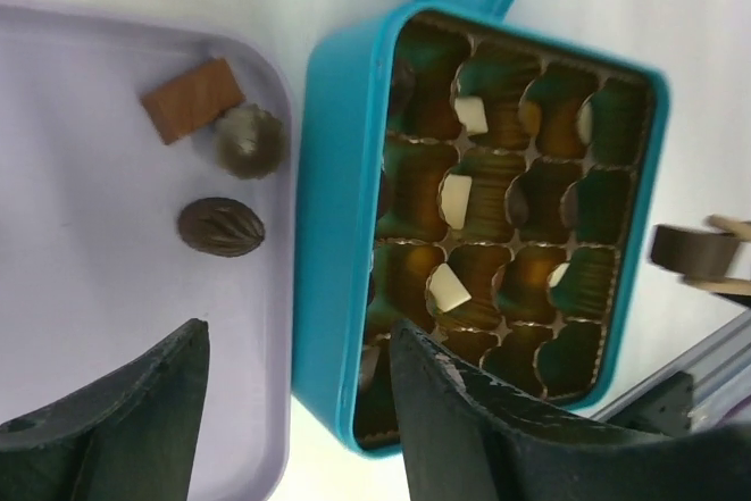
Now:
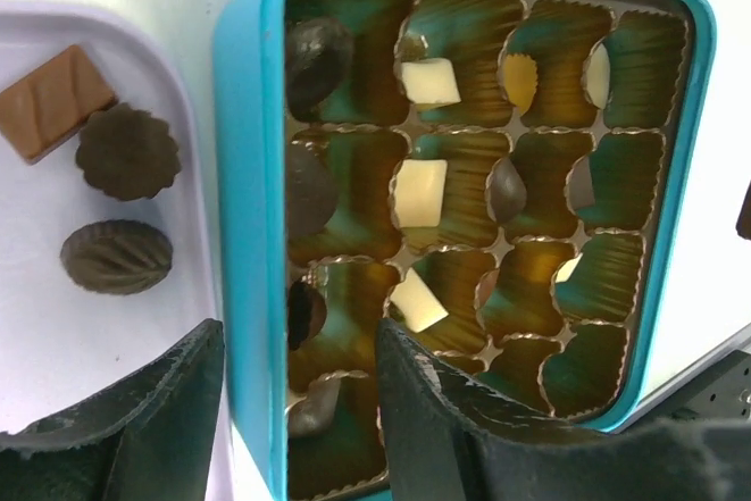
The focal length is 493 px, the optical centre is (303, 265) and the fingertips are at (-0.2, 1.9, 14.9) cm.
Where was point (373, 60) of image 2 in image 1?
[429, 93]
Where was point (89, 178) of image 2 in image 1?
[219, 160]
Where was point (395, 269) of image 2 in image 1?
[441, 251]
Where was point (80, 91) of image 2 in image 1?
[220, 93]
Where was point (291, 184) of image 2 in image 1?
[382, 175]
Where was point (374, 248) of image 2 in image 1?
[421, 236]
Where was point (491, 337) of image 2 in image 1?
[504, 318]
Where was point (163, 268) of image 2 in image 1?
[259, 238]
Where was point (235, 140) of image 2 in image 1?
[328, 140]
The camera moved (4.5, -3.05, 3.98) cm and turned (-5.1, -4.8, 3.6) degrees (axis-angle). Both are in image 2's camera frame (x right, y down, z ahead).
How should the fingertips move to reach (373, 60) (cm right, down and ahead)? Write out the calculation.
In image 1: (429, 93)
Lens distortion: small
With the camera's turn undone = (429, 93) rotated by (5.1, 4.8, -3.6) degrees = (466, 27)
Parallax in x = 466 - 373 = 93 px
Pixels from centre = 466 - 303 = 163 px
Depth = (focal length · move right - pixels from centre · move ahead) / parallax = (493 · 4.5 - 163 · 3.98) / 93 = (2218.5 - 648.74) / 93 = 1569.76 / 93 = 16.9 cm
Right of the camera = (x - centre x) · depth / focal length = (373 - 303) · 16.9 / 493 = 2.4 cm
Down from the camera = (y - centre y) · depth / focal length = (60 - 265) · 16.9 / 493 = -7.0 cm
Offset = (right, down, depth) - fingertips = (2.4, -7.0, 16.9) - (-0.2, 1.9, 14.9) = (2.6, -8.9, 2.0) cm
Would the fingertips close on that exact spot? no
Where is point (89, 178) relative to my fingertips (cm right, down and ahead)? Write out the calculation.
In image 1: (219, 160)
Lens distortion: small
With the camera's turn undone = (219, 160) rotated by (5.1, 4.8, -3.6) degrees = (252, 119)
Parallax in x = 252 - 89 = 163 px
Pixels from centre = 252 - 303 = -51 px
Depth = (focal length · move right - pixels from centre · move ahead) / parallax = (493 · 4.5 - (-51) · 3.98) / 163 = (2218.5 - (-202.98)) / 163 = 2421.48 / 163 = 14.9 cm
Right of the camera = (x - centre x) · depth / focal length = (89 - 303) · 14.9 / 493 = -6.5 cm
Down from the camera = (y - centre y) · depth / focal length = (178 - 265) · 14.9 / 493 = -2.6 cm
Offset = (right, down, depth) - fingertips = (-6.5, -2.6, 14.9) - (-0.2, 1.9, 14.9) = (-6.3, -4.5, 0.0) cm
Would the fingertips close on that exact spot? no
